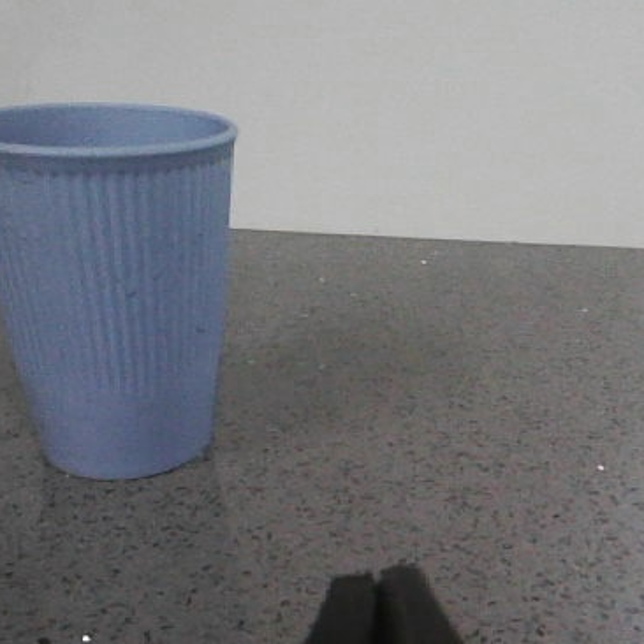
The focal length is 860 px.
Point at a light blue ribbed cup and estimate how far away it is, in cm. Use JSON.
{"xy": [99, 287], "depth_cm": 24.2}
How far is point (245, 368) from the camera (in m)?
0.367
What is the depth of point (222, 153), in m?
0.250
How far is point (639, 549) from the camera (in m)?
0.261
